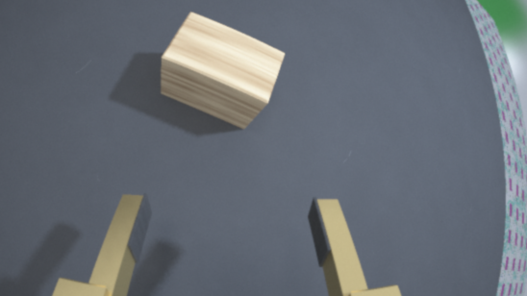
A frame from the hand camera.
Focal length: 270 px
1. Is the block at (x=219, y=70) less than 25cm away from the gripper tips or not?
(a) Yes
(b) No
a
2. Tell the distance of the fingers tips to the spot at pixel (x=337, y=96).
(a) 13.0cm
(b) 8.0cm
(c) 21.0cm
c
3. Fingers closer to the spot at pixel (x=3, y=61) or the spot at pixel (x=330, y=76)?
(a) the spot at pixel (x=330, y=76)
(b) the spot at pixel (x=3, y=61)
a
